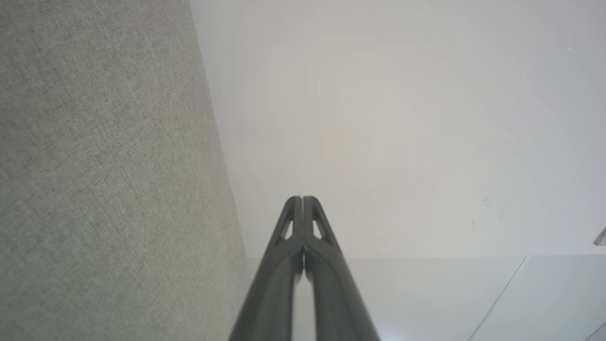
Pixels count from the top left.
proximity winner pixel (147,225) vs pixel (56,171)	Pixel (56,171).
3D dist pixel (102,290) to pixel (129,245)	3 cm.
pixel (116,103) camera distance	18 cm.
